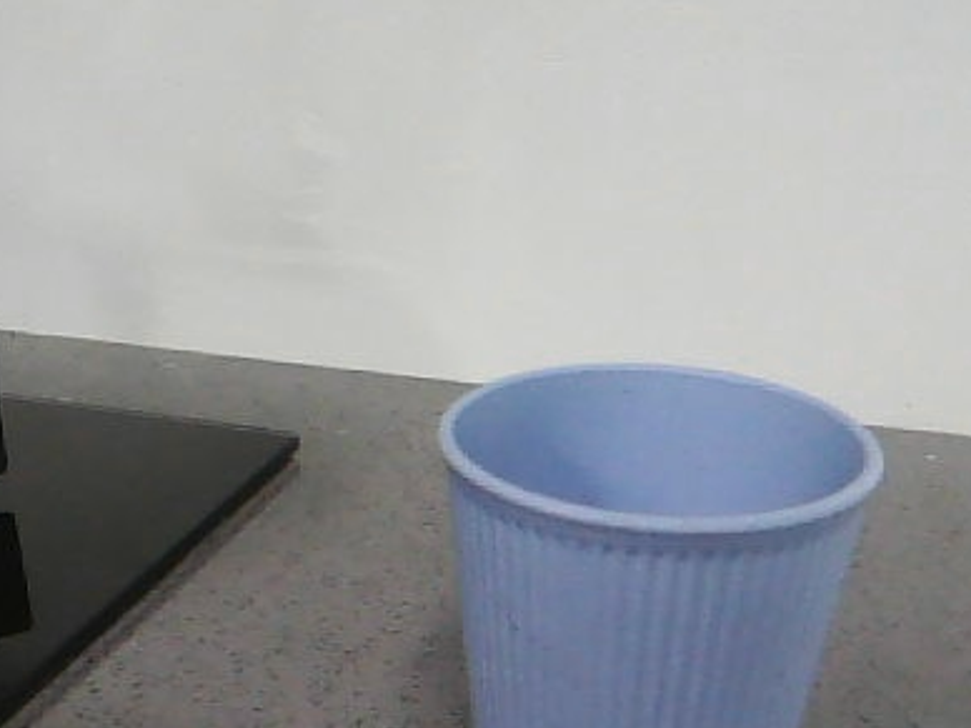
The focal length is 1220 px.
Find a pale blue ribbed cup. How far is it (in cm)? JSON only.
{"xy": [659, 519], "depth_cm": 20.1}
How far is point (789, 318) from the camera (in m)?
0.530
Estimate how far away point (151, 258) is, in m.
0.600
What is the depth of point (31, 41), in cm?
56.8
